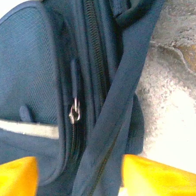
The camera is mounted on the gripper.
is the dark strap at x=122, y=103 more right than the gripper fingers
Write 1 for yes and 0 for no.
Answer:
1
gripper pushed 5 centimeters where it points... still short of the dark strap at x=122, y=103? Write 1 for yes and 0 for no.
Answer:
0
